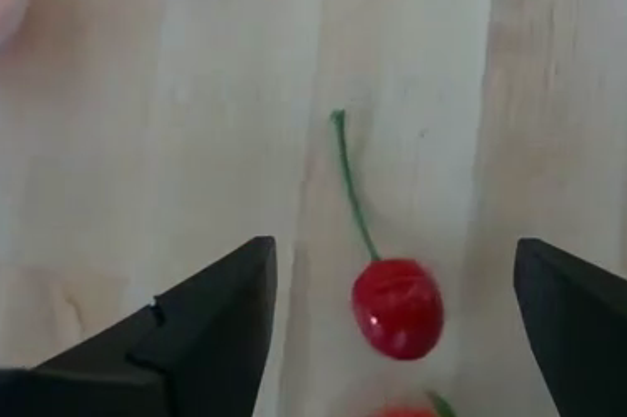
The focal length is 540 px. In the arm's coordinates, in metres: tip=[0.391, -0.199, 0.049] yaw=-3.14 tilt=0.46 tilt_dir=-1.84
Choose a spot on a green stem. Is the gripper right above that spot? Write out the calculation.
Green stem: at (353, 186)
Where the gripper would land: (369, 250)
Offset right in the image ≈ -0.005 m
Offset up in the image ≈ 0.017 m
Image right, in the arm's axes = (cos(yaw), sin(yaw)) = (cos(-3.14), sin(-3.14)) = (-1.000, -0.002)
Image up, in the arm's axes = (-sin(yaw), cos(yaw)) = (0.002, -1.000)
Move = offset right × image right + offset up × image up = -0.005 × (-1.000, -0.002) + 0.017 × (0.002, -1.000) = (0.005, -0.017) m
Target = tip + move = (0.391, -0.199) + (0.005, -0.017) = (0.396, -0.216) m
Distance to move = √(0.005² + (-0.017)²) = 0.018 m
Lined up (within 0.02 m)? 0.018 < 0.02, so yes
